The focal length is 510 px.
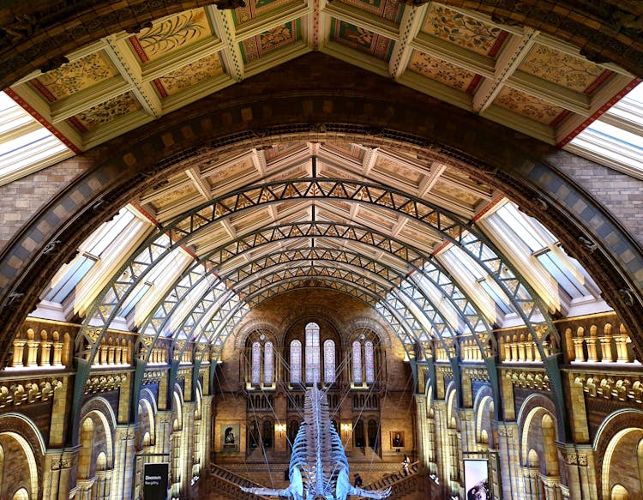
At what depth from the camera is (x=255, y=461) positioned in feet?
134

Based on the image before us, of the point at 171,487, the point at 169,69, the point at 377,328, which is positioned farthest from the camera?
the point at 377,328

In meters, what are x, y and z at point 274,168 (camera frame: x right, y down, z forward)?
(-1.53, -2.67, 16.70)

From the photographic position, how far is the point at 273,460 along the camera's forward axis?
1610 inches

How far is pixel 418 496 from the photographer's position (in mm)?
35250

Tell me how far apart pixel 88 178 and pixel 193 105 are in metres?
2.71

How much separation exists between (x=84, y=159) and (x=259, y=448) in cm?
3607

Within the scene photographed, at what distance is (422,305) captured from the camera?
3131cm

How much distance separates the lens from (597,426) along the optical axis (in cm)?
1518

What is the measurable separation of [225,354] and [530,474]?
92.3 feet

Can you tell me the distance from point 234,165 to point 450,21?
827 cm

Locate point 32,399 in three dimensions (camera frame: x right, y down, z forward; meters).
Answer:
(-8.46, 4.36, 14.88)

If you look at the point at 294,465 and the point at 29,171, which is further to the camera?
the point at 294,465

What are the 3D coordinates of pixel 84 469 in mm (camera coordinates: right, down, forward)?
(-9044, 8373, 19422)

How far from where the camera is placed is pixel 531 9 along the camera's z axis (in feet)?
20.6

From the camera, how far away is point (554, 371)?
54.7ft

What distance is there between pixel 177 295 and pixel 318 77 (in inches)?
596

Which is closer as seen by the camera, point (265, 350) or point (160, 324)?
point (160, 324)

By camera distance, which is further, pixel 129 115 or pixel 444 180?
pixel 444 180

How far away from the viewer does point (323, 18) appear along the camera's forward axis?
1031 cm

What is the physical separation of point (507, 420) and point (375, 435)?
2248 centimetres

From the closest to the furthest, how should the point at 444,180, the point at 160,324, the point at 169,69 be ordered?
the point at 169,69, the point at 444,180, the point at 160,324

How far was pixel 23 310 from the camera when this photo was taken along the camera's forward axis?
1030 cm
